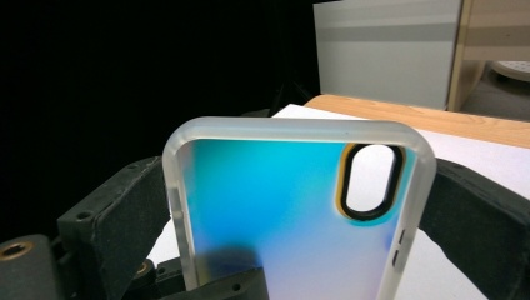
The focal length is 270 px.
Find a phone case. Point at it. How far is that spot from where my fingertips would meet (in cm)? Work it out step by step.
Where the fingertips would meet: at (285, 165), depth ≈ 11.2 cm
Phone case: at (256, 174), depth ≈ 6.9 cm
Ahead = object depth - fingertip depth = 6.9 - 11.2 = -4.3 cm
Right of the fingertips ≈ -1.1 cm
Down from the fingertips ≈ 0.0 cm
Straight-line distance = √(ahead² + right² + down²) = √((-4.3)² + (-1.1)² + 0.0²) = 4.4 cm
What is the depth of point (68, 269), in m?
0.065
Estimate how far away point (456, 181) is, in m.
0.086
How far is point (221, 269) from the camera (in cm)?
8.7
